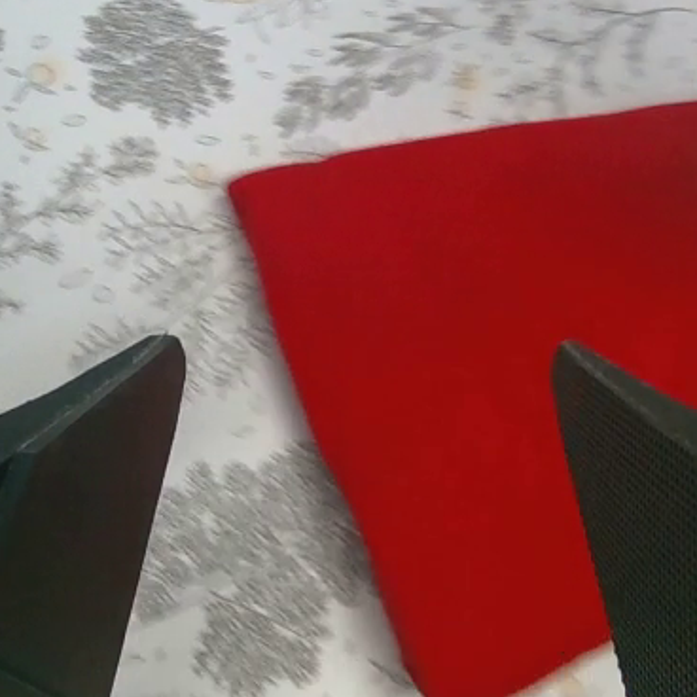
The red cloth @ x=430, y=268 is located 0.167 metres from the end effector's fingertips.
